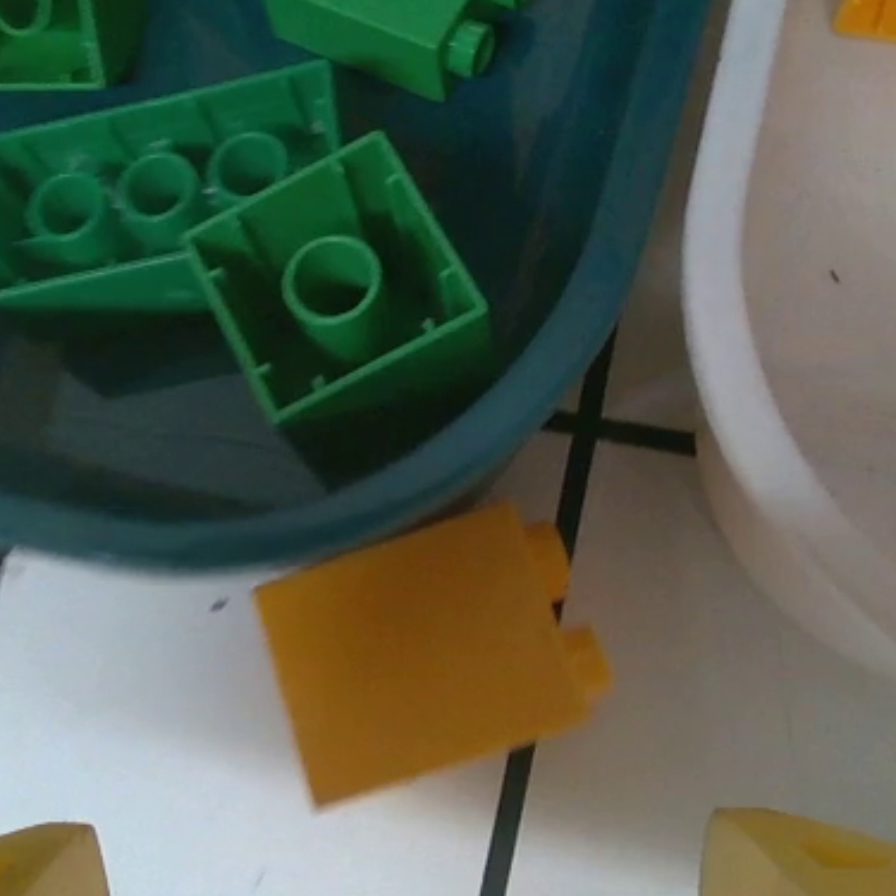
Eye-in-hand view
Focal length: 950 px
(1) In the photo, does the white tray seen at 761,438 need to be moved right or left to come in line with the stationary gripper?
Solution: left
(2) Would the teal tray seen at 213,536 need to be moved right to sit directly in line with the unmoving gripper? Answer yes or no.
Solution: yes
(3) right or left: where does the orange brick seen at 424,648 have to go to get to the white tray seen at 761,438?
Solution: right
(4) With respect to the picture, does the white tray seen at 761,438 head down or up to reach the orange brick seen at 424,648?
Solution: down
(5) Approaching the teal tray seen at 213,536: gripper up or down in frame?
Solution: up
